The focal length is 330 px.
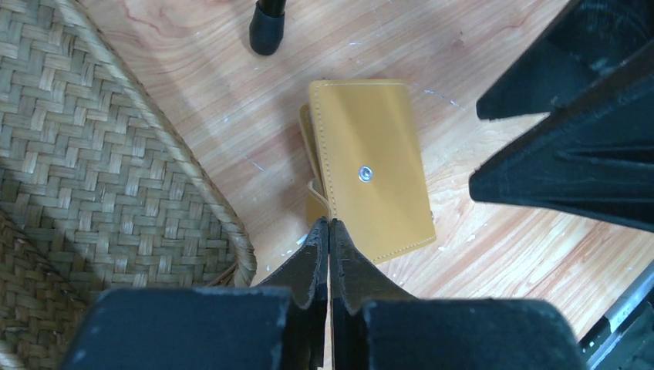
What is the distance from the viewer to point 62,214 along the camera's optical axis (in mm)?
166

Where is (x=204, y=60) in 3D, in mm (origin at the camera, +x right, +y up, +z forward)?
(-73, 72, 187)

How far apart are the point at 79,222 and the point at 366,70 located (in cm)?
18.5

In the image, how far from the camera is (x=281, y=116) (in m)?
0.201

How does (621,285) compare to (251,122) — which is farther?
(621,285)

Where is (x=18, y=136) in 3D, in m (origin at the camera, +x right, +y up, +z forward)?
(-0.153, 0.025, 0.160)

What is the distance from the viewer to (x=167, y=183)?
181 millimetres

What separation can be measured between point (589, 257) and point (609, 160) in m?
0.224

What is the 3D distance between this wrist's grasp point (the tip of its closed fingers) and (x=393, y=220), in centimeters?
5.6

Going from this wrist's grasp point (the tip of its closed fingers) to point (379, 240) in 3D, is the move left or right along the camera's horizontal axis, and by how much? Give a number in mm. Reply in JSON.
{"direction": "right", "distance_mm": 27}

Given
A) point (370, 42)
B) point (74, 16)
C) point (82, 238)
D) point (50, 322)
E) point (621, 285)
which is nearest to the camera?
point (74, 16)

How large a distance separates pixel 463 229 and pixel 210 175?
17.5 cm

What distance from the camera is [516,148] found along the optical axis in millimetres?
121

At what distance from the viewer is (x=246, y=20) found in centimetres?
19.4

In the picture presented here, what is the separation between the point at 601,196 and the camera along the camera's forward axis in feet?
0.382

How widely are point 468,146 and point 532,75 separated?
3.10 inches

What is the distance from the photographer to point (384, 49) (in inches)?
8.70

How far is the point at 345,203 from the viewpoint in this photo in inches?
7.04

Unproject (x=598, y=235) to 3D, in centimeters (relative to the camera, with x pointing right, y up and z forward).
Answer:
(22.7, -4.1, 28.1)

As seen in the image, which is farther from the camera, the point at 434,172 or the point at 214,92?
the point at 434,172

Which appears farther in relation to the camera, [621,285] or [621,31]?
[621,285]

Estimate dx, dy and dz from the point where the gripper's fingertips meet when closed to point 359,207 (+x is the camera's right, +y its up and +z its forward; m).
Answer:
(0.015, 0.007, 0.033)

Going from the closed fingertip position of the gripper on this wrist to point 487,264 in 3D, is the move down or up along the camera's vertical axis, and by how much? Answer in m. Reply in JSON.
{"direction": "down", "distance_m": 0.039}

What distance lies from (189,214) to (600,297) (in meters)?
0.333

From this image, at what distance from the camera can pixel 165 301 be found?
0.033 metres

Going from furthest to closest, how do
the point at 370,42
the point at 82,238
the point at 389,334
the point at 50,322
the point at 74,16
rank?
the point at 370,42 → the point at 82,238 → the point at 50,322 → the point at 74,16 → the point at 389,334

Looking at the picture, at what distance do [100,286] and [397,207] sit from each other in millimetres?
164
